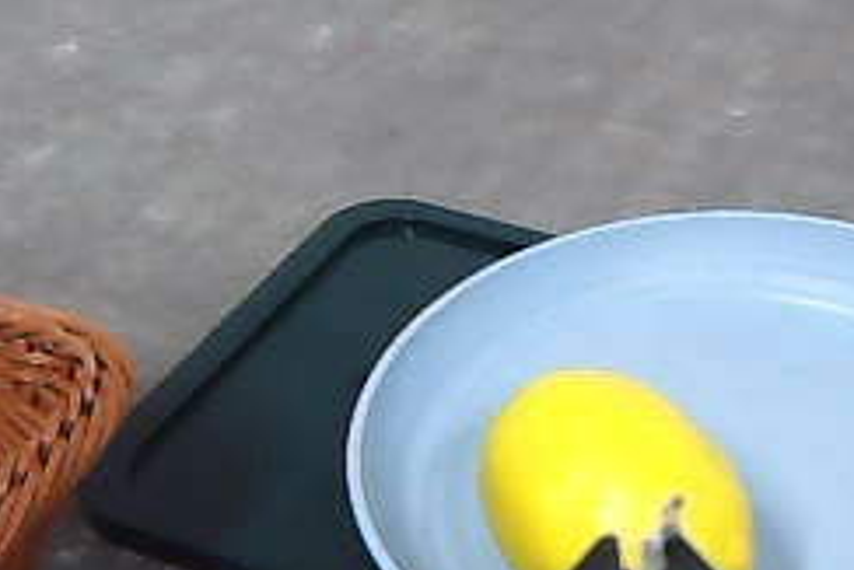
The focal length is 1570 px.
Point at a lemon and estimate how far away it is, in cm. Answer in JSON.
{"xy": [593, 452], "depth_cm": 36.1}
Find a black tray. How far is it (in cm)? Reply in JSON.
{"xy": [218, 477], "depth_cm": 43.7}
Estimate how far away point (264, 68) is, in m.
0.636
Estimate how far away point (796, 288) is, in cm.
47.7
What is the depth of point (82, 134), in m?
0.598
